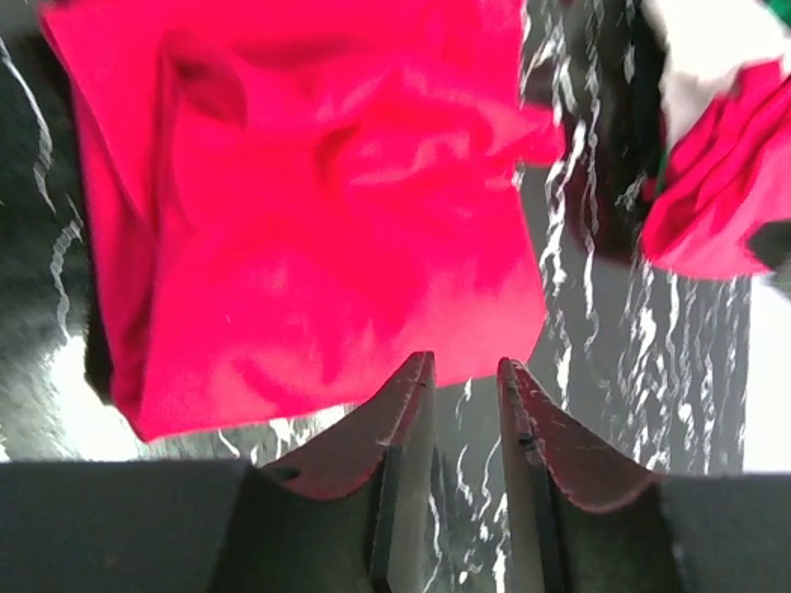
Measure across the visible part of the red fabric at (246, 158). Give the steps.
Actual span ≈ 16.7 cm
Endpoints: (86, 188), (523, 108)
Apparent span = √((523 - 86)² + (188 - 108)²) = 444 px
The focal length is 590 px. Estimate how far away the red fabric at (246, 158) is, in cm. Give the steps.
Depth = focal length · actual span / apparent span = 590 · 16.7 / 444 = 22.2 cm
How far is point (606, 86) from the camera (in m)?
0.421
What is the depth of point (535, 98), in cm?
36.5
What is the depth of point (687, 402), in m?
0.602
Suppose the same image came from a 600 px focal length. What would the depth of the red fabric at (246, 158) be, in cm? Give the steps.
Depth = focal length · actual span / apparent span = 600 · 16.7 / 444 = 22.6 cm
